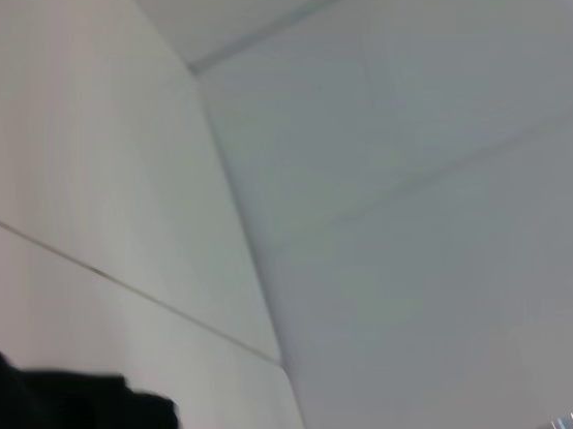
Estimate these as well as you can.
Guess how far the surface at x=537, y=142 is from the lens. 0.861 m
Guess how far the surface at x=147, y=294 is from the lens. 0.584 m
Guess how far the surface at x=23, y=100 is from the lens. 0.518 m
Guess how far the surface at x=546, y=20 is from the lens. 0.909 m
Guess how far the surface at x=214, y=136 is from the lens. 1.051 m
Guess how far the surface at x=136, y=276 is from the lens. 0.577 m
